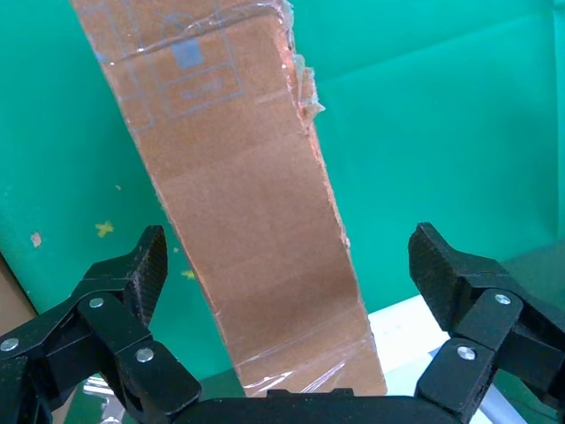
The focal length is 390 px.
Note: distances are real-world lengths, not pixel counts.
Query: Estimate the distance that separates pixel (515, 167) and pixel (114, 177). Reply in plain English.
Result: They're about 45.7 cm apart.
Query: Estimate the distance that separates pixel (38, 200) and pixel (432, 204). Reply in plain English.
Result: They're about 42.6 cm apart.
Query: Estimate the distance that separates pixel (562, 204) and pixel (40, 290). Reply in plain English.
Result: They're about 64.2 cm apart.
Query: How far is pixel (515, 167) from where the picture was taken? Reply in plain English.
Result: Approximately 47.3 cm.
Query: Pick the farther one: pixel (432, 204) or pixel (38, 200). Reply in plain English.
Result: Pixel (432, 204) is more distant.
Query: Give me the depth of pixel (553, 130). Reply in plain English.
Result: Depth: 46.8 cm.
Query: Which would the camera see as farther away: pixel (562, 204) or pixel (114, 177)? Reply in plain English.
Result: Pixel (562, 204) is the more distant one.
